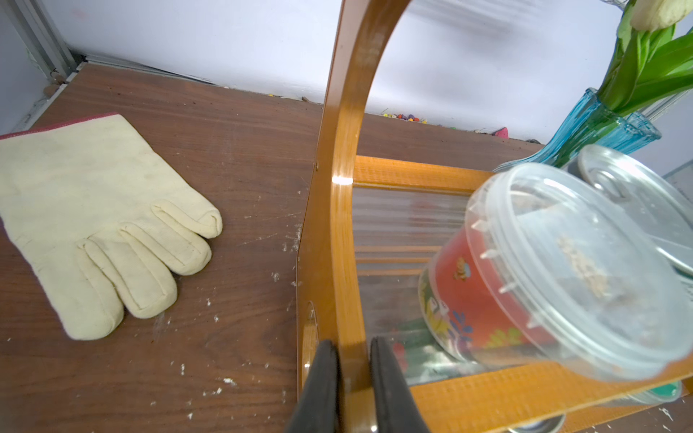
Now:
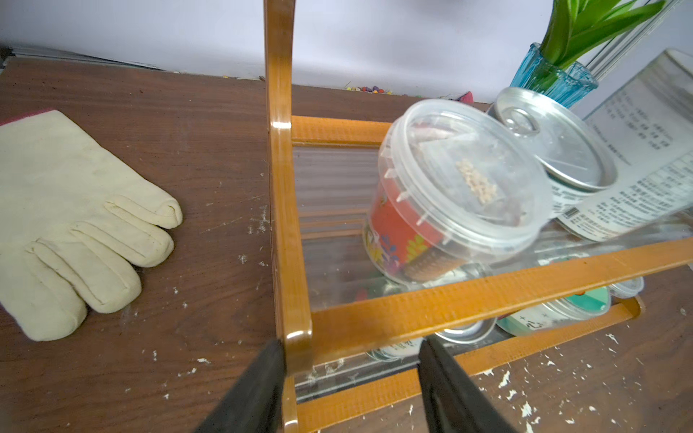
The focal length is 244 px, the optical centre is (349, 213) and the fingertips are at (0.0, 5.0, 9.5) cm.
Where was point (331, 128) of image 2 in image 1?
[382, 169]
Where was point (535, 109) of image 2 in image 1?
[619, 171]
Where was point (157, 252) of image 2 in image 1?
[196, 261]
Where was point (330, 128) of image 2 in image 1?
[380, 169]
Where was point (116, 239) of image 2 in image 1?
[159, 244]
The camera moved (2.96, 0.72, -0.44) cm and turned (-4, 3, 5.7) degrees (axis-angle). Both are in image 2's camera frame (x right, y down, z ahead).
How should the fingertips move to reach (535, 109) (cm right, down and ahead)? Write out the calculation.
Match in image 1: (619, 171)
Lens distortion: small
Corrected for the turn = (619, 171) rotated by (4, -3, -5.7) degrees = (591, 131)
Disparity in x = 591 - 535 = 56 px
Pixels from centre = 591 - 349 = 242 px
Depth = (focal length · move right - pixels from centre · move ahead) / disparity = (244 · 2.96 - 242 · (-0.44)) / 56 = (722.24 - (-106.48)) / 56 = 828.72 / 56 = 14.8 cm
Right of the camera ≈ 11.3 cm
Down from the camera ≈ -5.9 cm
From the fingertips = (right, down, depth) - fingertips = (11.3, -5.9, 14.8) - (0.0, 5.0, 9.5) = (11.3, -10.9, 5.3) cm
Would closing now pinch that exact spot? no
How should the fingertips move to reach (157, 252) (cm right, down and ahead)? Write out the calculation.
Match in image 1: (196, 261)
Lens distortion: small
Corrected for the turn = (196, 261) rotated by (4, -3, -5.7) degrees = (185, 261)
Disparity in x = 185 - 157 = 28 px
Pixels from centre = 185 - 349 = -164 px
Depth = (focal length · move right - pixels from centre · move ahead) / disparity = (244 · 2.96 - (-164) · (-0.44)) / 28 = (722.24 - 72.16) / 28 = 650.08 / 28 = 23.2 cm
Right of the camera ≈ -18.3 cm
Down from the camera ≈ 3.5 cm
From the fingertips = (right, down, depth) - fingertips = (-18.3, 3.5, 23.2) - (0.0, 5.0, 9.5) = (-18.3, -1.5, 13.7) cm
Would closing now pinch that exact spot? no
